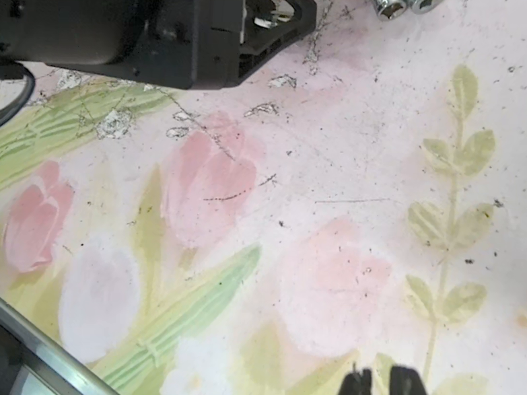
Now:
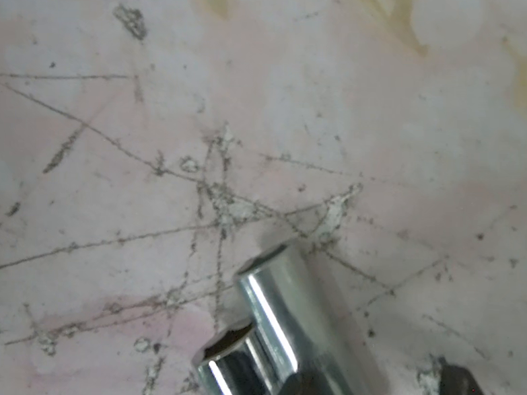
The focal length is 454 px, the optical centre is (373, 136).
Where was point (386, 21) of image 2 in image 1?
out of view
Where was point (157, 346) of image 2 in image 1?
out of view
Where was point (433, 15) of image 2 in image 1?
out of view
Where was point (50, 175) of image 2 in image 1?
out of view
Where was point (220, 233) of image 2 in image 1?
out of view
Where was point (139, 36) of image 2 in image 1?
out of view
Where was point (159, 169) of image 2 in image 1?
out of view
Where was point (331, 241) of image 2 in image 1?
out of view
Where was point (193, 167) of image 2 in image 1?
out of view
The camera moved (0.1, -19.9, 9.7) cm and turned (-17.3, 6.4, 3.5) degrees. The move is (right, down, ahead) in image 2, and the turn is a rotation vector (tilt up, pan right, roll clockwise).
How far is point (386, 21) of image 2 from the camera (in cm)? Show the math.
In image 1: out of view, so can't triangulate
Depth by eye ≈ 10.1 cm
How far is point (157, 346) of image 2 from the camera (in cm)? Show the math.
In image 1: out of view, so can't triangulate
Depth by eye ≈ 12.4 cm
